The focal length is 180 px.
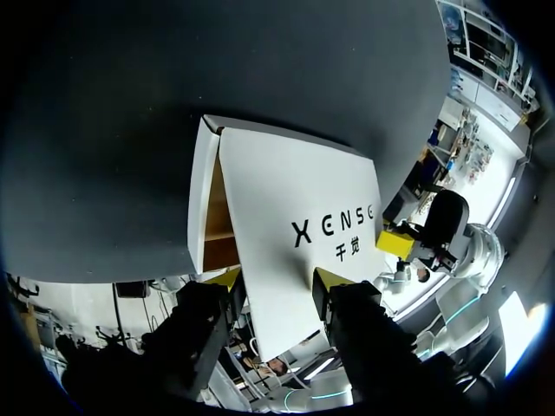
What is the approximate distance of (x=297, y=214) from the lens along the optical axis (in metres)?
0.12

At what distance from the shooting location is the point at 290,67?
120 millimetres

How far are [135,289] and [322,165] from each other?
1.19 meters

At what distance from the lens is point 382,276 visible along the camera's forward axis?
117.9 centimetres

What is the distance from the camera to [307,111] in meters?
0.16

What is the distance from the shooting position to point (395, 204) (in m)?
1.01

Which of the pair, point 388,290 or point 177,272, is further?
point 388,290

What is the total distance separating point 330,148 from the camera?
154 mm

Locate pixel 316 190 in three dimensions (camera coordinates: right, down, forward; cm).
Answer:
(2.8, -1.0, 13.9)

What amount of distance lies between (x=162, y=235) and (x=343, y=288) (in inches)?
6.66

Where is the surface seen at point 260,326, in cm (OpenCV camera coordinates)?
(-1.2, 8.1, 10.1)

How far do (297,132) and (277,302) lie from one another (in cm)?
14.4

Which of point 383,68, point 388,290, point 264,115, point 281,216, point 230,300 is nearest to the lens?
point 230,300

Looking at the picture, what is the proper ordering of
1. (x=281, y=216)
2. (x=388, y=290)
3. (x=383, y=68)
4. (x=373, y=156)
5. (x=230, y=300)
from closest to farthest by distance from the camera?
1. (x=230, y=300)
2. (x=281, y=216)
3. (x=383, y=68)
4. (x=373, y=156)
5. (x=388, y=290)

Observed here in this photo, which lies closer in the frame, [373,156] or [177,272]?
[177,272]

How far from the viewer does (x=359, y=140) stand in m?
0.24

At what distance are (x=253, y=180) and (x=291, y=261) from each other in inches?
2.34

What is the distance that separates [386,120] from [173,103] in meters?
0.30

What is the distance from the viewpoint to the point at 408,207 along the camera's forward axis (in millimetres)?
1112

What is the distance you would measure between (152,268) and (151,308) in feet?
5.51

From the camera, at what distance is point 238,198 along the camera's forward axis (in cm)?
9.7

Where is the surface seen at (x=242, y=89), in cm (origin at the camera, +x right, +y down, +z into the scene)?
(-2.7, -8.5, 11.6)

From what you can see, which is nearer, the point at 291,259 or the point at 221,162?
the point at 221,162
